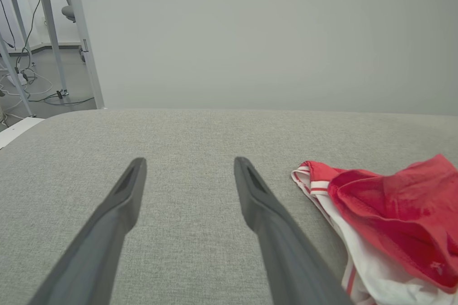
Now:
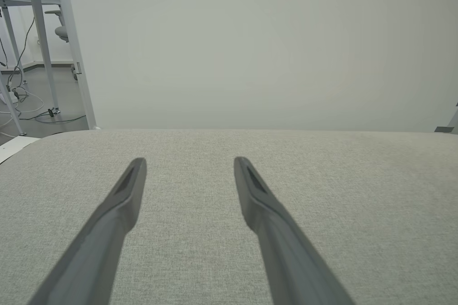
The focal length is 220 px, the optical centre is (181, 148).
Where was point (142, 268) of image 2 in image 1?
[152, 250]
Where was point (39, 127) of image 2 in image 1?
[49, 108]
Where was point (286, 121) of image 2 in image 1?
[302, 102]
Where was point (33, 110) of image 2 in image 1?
[42, 92]
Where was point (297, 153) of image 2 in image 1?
[317, 134]
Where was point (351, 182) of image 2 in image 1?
[376, 165]
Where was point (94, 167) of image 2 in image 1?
[101, 146]
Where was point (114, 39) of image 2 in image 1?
[122, 13]
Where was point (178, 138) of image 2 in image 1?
[189, 118]
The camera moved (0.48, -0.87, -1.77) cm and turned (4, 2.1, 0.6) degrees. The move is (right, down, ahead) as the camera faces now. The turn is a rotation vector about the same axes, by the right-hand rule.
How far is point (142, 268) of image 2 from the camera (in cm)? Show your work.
In image 1: (152, 250)
Lens distortion: small
With the camera's turn undone = (152, 250) rotated by (-4, -2.1, -0.6) degrees = (144, 270)
Disparity in x = 144 - 142 = 2 px, too small to triangulate
Depth by eye ≈ 21.2 cm
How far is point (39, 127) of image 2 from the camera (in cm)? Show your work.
In image 1: (49, 108)
Lens distortion: small
With the camera's turn undone = (49, 108) rotated by (-4, -2.1, -0.6) degrees = (39, 124)
Disparity in y = 124 - 127 = -3 px, too small to triangulate
Depth by eye ≈ 142.5 cm
